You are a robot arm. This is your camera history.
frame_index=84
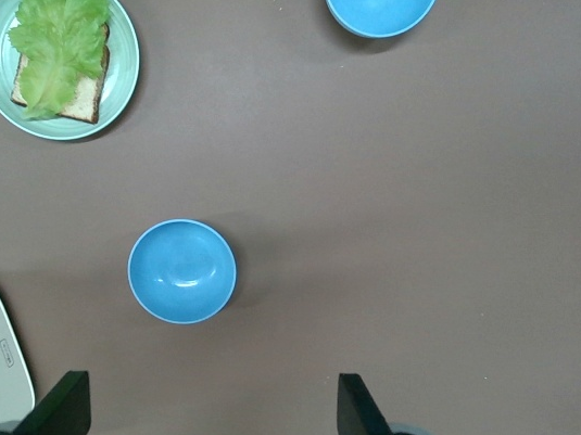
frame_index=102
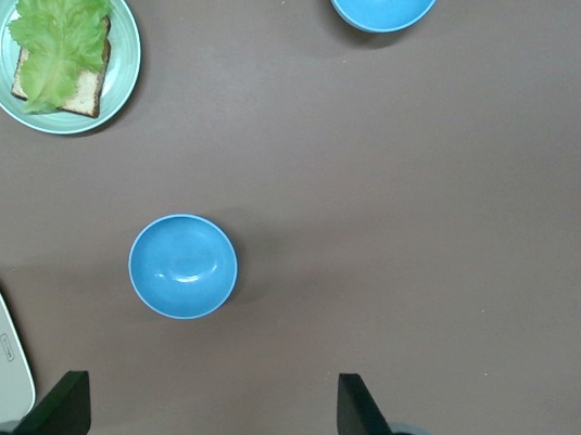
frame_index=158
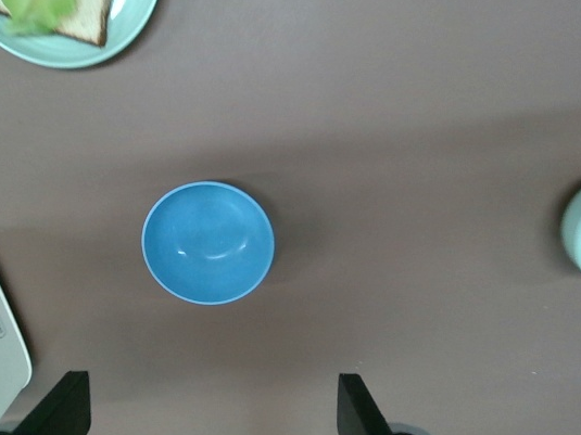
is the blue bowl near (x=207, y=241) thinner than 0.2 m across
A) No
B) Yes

B

